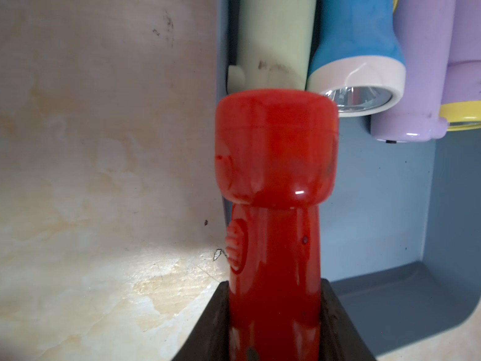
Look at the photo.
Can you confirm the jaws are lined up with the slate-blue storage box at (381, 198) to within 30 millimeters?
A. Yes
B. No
B
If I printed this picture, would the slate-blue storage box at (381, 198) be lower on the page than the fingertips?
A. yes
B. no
B
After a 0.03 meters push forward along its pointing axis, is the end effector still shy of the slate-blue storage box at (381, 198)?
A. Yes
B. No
A
